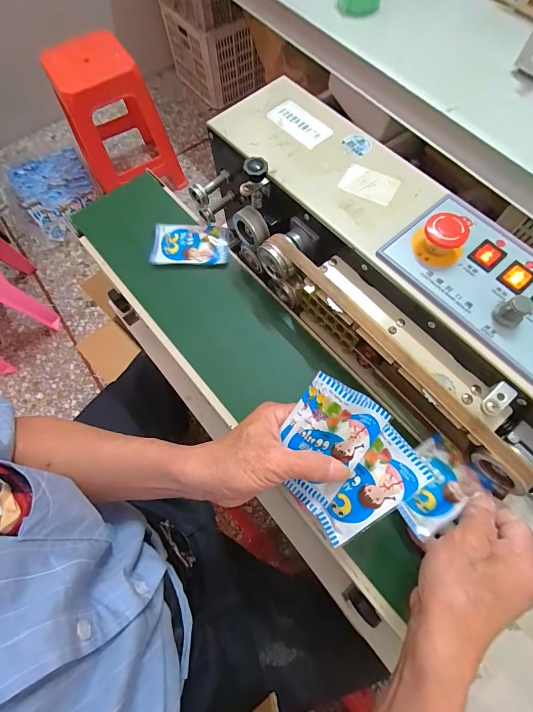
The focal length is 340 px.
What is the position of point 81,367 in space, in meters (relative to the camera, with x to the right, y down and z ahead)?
(-0.733, 0.046, 1.333)

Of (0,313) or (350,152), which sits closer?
(350,152)

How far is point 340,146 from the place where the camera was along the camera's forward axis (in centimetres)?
40.1

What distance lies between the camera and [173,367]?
0.591 metres

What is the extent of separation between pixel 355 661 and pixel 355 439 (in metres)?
0.371

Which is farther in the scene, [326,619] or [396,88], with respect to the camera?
[396,88]

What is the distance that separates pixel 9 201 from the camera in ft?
5.320

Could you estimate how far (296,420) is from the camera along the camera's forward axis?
298mm

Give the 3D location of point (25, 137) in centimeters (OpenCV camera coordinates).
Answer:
(-121.2, -109.4, 168.6)

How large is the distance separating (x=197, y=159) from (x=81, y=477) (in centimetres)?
188.4

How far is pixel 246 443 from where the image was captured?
0.289m

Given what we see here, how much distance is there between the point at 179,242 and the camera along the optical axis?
1.565 feet

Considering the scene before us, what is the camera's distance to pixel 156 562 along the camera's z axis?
0.324 metres

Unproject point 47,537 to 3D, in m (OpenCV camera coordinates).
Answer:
(-0.148, 0.122, 0.227)

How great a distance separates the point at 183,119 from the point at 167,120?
0.138m

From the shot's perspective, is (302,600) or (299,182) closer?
(299,182)

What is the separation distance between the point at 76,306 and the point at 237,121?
4.111 feet

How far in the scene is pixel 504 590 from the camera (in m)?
0.240

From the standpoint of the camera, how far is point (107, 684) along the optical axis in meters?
0.209

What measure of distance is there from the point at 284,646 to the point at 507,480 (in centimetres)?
37.7

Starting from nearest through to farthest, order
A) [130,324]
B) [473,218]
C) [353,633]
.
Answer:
[473,218] < [353,633] < [130,324]

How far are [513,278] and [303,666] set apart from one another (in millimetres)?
539

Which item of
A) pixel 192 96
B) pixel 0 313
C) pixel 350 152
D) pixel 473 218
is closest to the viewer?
pixel 473 218
